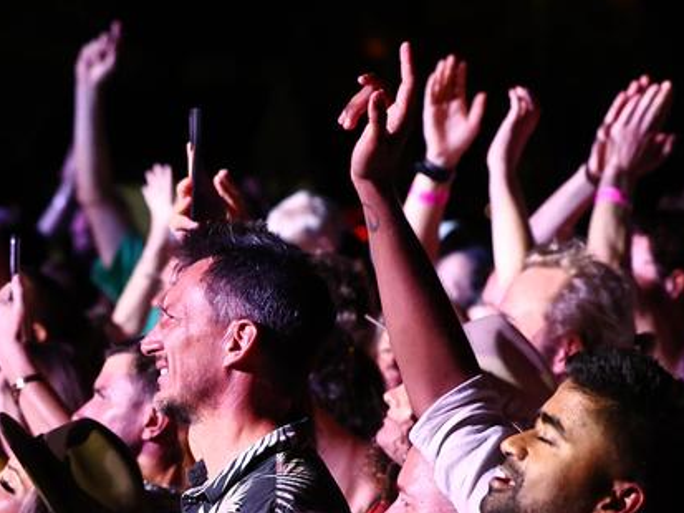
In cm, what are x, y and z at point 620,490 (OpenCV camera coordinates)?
(38, 32, 352)

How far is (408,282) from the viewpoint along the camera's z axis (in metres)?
4.31

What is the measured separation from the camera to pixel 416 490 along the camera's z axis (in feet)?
14.6

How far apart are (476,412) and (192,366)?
2.30 feet

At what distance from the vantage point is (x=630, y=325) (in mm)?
6637

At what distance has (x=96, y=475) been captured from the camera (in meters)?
5.15

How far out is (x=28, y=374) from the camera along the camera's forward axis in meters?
6.48

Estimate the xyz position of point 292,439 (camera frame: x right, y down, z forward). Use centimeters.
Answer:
(-9, 33, 459)

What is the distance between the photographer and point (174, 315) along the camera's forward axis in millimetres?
4681

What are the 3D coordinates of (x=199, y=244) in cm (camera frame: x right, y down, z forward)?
(-27, -2, 488)

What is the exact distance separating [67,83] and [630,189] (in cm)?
2280

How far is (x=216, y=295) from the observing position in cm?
465

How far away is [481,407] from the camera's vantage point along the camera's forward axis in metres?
4.14

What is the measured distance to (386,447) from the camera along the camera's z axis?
5.77m
